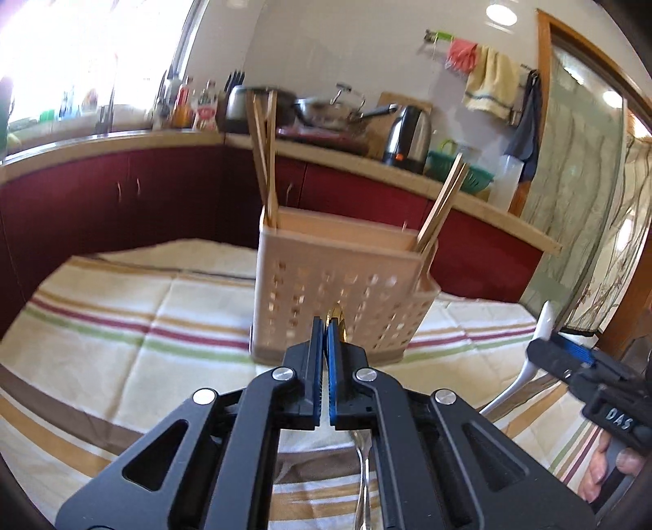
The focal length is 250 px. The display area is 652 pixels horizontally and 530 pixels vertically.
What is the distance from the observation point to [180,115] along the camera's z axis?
885mm

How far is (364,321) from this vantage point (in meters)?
0.23

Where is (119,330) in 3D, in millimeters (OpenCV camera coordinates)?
(-240, 78, 210)

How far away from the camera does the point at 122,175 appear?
0.48 metres

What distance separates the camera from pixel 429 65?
2.817ft

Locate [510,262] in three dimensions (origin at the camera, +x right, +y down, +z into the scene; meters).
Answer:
(0.516, -0.002, 0.565)

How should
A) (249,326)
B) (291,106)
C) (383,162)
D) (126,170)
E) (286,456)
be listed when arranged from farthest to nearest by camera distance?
(291,106), (383,162), (126,170), (249,326), (286,456)

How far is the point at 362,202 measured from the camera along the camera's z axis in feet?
2.21

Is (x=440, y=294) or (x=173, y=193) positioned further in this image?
(x=173, y=193)

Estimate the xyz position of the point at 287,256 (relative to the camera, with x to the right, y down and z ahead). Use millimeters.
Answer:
(-29, -5, 188)

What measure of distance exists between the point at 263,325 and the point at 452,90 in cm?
127.4

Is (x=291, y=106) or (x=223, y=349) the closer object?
(x=223, y=349)

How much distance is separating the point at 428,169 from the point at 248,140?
69.3 centimetres

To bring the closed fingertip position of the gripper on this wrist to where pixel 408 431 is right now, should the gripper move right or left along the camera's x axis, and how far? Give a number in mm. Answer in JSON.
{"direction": "right", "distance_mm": 22}

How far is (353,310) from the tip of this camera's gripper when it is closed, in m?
0.10

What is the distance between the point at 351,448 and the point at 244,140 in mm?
880

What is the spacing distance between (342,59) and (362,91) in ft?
0.80

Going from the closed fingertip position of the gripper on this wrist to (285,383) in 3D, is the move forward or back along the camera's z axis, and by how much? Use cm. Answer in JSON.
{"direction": "back", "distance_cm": 5.6}

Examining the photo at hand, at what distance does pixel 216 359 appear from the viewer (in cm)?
23.2

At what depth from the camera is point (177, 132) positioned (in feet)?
1.98

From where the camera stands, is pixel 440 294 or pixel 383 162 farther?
pixel 383 162

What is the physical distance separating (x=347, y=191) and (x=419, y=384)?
0.55m

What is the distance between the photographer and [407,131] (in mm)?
680

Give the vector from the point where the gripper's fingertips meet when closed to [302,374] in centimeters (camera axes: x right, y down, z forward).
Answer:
(-0.8, 0.5, -4.7)

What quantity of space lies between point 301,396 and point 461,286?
708 mm

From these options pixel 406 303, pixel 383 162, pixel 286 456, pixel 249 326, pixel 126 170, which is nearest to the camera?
pixel 286 456

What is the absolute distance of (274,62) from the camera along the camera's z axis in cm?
115.7
